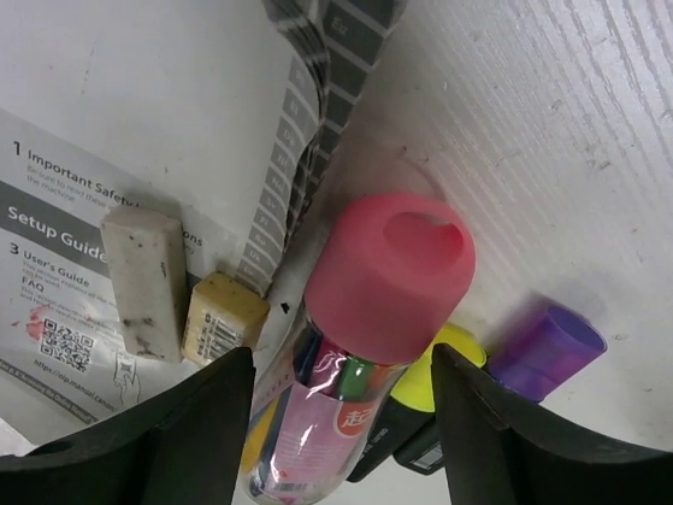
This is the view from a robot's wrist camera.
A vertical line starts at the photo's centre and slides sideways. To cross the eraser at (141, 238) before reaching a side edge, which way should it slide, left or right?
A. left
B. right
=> A
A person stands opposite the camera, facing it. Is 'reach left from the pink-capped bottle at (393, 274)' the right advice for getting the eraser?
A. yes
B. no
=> B
